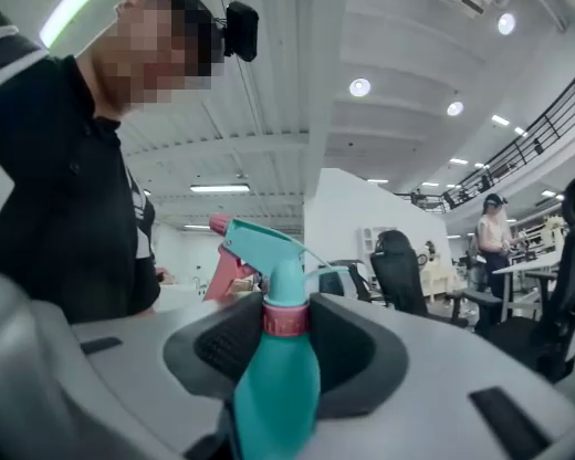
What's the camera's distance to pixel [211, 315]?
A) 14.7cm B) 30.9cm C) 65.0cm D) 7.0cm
D)
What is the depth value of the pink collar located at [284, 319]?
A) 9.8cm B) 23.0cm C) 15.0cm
A)
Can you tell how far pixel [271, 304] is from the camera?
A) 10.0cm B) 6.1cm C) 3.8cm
A)
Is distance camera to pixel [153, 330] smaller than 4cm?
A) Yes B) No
B)
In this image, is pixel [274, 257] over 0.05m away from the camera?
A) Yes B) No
A)
